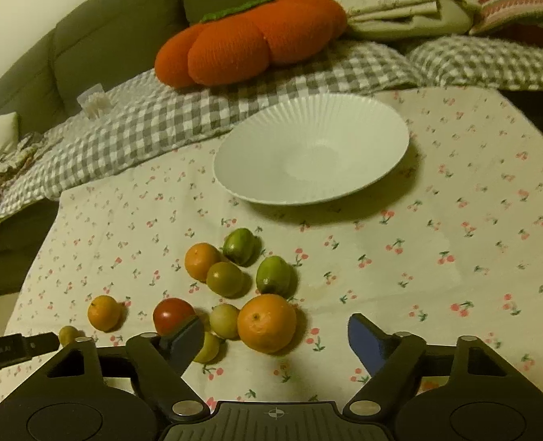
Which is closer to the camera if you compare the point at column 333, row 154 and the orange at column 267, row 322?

orange at column 267, row 322

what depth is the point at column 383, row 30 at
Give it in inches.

19.2

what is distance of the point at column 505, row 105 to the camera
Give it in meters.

0.306

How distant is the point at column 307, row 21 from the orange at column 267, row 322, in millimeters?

418

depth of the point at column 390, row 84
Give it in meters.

0.376

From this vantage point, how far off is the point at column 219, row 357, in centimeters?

21.1

